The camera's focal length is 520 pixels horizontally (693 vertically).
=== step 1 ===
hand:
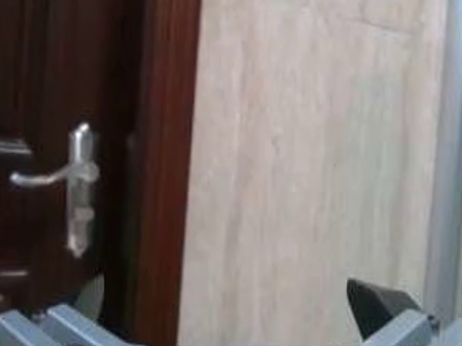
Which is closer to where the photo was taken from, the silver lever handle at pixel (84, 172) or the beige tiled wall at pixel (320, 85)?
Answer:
The silver lever handle
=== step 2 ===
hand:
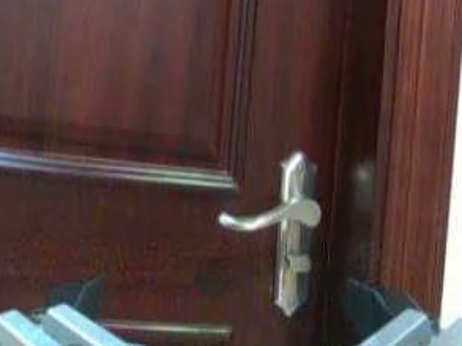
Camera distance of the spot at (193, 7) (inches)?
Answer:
22.6 inches
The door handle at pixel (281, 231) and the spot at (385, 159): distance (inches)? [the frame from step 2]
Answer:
5.2 inches
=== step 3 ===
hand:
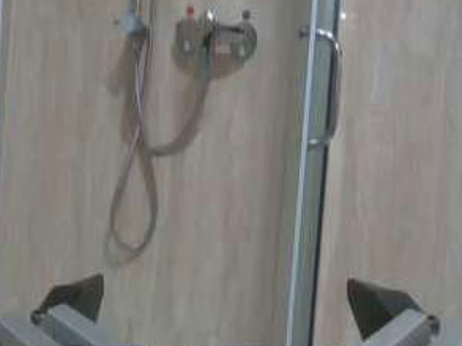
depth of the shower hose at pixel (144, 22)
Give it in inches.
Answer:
50.0 inches
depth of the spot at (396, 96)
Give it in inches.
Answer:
48.7 inches
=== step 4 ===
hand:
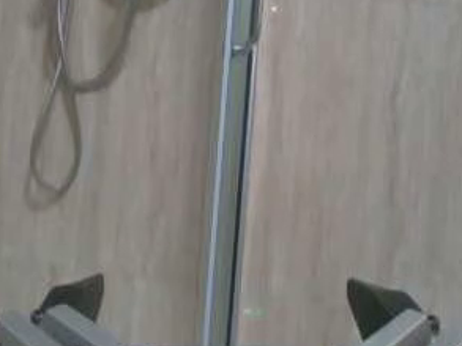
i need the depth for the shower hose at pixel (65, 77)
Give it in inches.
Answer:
47.5 inches
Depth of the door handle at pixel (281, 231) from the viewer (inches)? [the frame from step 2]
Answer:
23.3 inches
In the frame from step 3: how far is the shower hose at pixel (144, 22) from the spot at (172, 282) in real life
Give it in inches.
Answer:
19.4 inches
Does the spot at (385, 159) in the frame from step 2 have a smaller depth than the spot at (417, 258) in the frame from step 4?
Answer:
Yes
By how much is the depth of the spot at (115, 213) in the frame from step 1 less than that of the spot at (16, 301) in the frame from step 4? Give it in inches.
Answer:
19.6 inches
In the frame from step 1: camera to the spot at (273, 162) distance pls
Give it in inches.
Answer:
30.1 inches
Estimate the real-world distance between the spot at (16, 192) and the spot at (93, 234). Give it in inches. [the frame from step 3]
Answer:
8.8 inches
